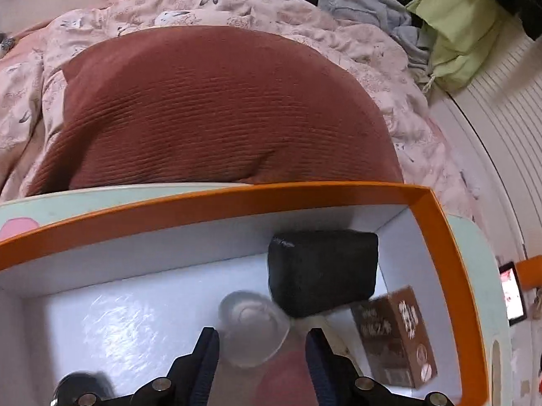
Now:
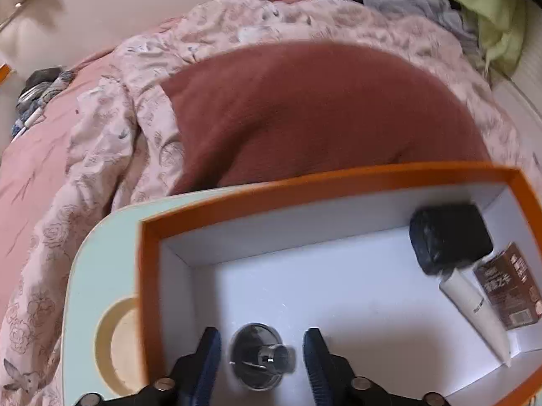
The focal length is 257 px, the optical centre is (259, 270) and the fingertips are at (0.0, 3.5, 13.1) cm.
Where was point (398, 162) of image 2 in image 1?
[264, 178]
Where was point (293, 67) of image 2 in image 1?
[166, 54]
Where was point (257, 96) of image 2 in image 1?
[109, 85]
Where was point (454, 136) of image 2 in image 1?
[352, 142]
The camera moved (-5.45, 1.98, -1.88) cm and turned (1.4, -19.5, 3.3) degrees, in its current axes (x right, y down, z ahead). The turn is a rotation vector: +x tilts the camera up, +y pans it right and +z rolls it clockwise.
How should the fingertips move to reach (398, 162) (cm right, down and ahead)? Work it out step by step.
Match in image 1: (264, 178)
Lens distortion: too large to triangulate
Depth ≈ 16.3 cm
Right of the camera ≈ 10.6 cm
Down from the camera ≈ -8.3 cm
Offset = (right, down, depth) − fingertips = (10.6, -8.3, 16.3) − (0.0, 3.5, 13.1) = (10.6, -11.8, 3.2) cm
Between the fingers? no
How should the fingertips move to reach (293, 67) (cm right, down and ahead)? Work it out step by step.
Match in image 1: (166, 54)
Lens distortion: too large to triangulate
Depth ≈ 14.9 cm
Right of the camera ≈ 2.6 cm
Down from the camera ≈ -15.5 cm
Offset = (right, down, depth) − fingertips = (2.6, -15.5, 14.9) − (0.0, 3.5, 13.1) = (2.6, -19.0, 1.8) cm
Between the fingers? no
